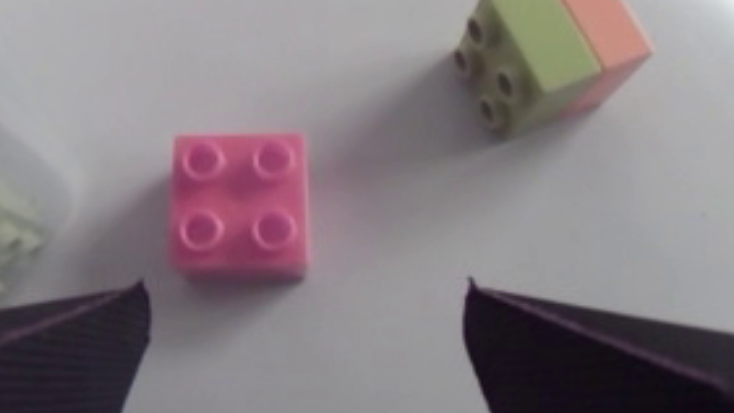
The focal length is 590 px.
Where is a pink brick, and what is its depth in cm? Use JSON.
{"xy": [239, 173], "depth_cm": 13.3}
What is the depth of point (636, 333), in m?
0.062
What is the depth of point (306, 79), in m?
0.163
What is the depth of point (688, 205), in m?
0.152
